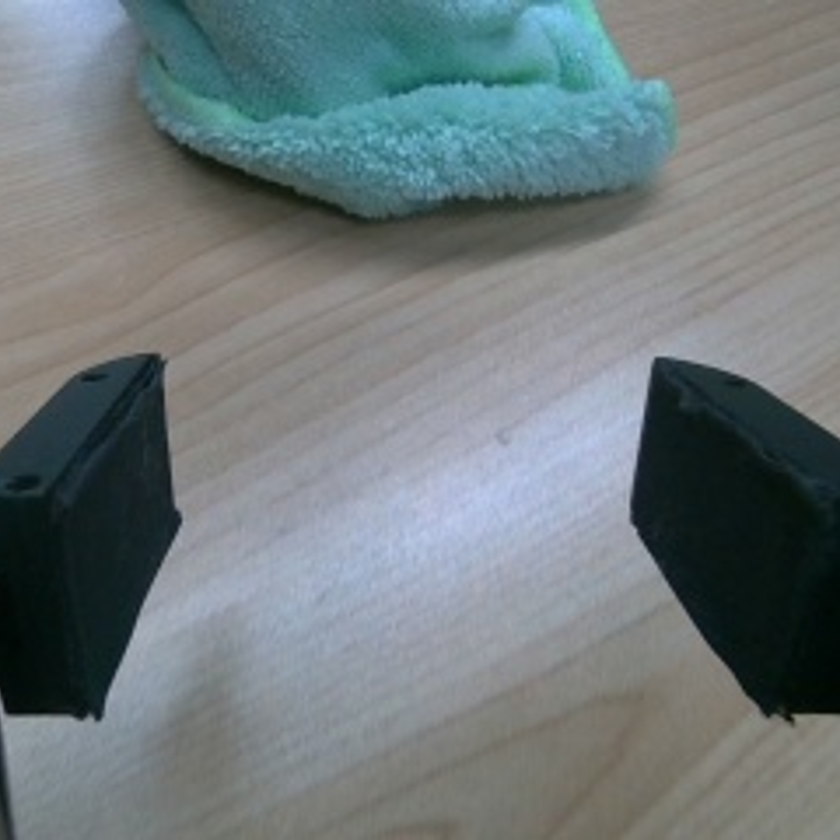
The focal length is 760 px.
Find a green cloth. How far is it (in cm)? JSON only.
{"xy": [400, 106], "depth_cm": 16.4}
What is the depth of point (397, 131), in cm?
16.3
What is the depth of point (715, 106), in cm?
22.0
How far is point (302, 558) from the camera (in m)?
0.139
